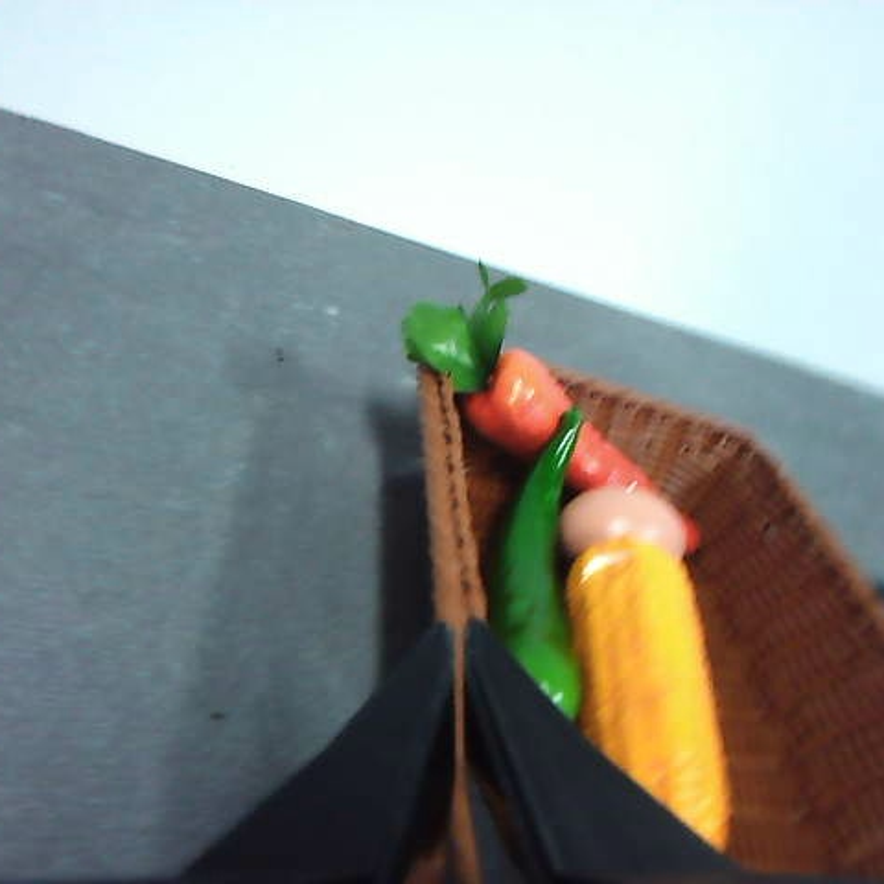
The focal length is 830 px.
What planar nudge makes the fingers point straight at the corn at (652, 691)?
(A) 0.06 metres left / 0.09 metres up
(B) 0.06 metres right / 0.09 metres down
(C) 0.06 metres left / 0.09 metres down
(D) 0.06 metres right / 0.09 metres up
-> (B)
For the next grasp on the green pepper at (536, 573), shift left or shift right?
(A) left
(B) right
-> (B)
fingertips to the corn at (652, 691), forward component along the approach axis only?
(A) 0.23 metres
(B) 0.03 metres
(C) 0.06 metres
(D) 0.11 metres
-> (D)
How far past the fingertips, in the pointing direction, is the green pepper at (536, 573)?
(A) 0.17 metres
(B) 0.09 metres
-> (A)
